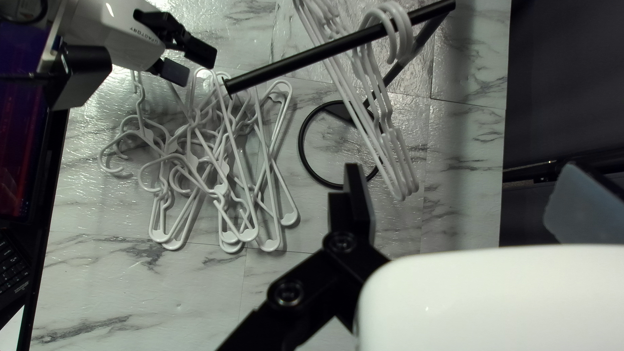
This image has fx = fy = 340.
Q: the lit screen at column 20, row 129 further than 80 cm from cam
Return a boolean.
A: False
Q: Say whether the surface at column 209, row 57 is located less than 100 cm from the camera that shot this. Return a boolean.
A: True
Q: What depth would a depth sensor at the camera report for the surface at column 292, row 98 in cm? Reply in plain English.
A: The distance from the camera to the surface at column 292, row 98 comes out to 62 cm.
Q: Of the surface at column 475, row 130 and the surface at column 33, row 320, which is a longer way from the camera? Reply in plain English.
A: Comparing how far the surface at column 475, row 130 and the surface at column 33, row 320 are from the camera, the farther is the surface at column 475, row 130.
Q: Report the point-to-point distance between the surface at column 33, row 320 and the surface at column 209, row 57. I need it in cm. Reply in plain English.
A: The surface at column 33, row 320 and the surface at column 209, row 57 sit about 48 cm from each other.
